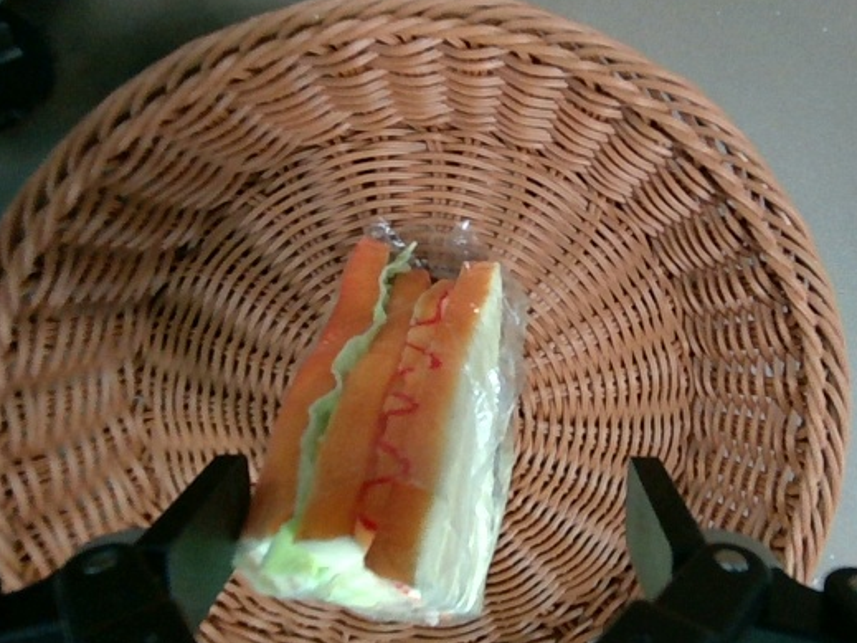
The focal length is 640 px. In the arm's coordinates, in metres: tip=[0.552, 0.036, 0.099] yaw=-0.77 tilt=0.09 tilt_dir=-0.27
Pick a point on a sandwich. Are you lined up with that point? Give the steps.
Sandwich: pixel (392, 430)
Spot straight below the gripper: (444, 470)
Offset right in the picture ~ -0.012 m
Offset up in the picture ~ 0.015 m
Picture right, in the arm's axes = (cos(yaw), sin(yaw)) = (cos(-0.77), sin(-0.77)) = (0.718, -0.696)
Picture up, in the arm's axes = (-sin(yaw), cos(yaw)) = (0.696, 0.718)
Move = offset right * picture right + offset up * picture up = -0.012 * (0.718, -0.696) + 0.015 * (0.696, 0.718) = (0.002, 0.019) m
New position = tip + move = (0.552, 0.036) + (0.002, 0.019) = (0.554, 0.055) m
Length of the move = sqrt(0.002**2 + 0.019**2) = 0.019 m
Lined up (within 0.02 m)? 0.019 < 0.02, so yes
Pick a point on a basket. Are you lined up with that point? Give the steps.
Basket: pixel (653, 190)
Spot straight below the gripper: (444, 470)
Offset right in the picture ~ 0.077 m
Offset up in the picture ~ 0.070 m
Picture right, in the arm's axes = (cos(yaw), sin(yaw)) = (cos(-0.77), sin(-0.77)) = (0.718, -0.696)
Picture up, in the arm's axes = (-sin(yaw), cos(yaw)) = (0.696, 0.718)
Move = offset right * picture right + offset up * picture up = 0.077 * (0.718, -0.696) + 0.070 * (0.696, 0.718) = (0.104, -0.003) m
New position = tip + move = (0.552, 0.036) + (0.104, -0.003) = (0.656, 0.033) m
Length of the move = sqrt(0.104**2 + (-0.003)**2) = 0.104 m
Lined up (within 0.02 m)? 0.104 >= 0.02, so no
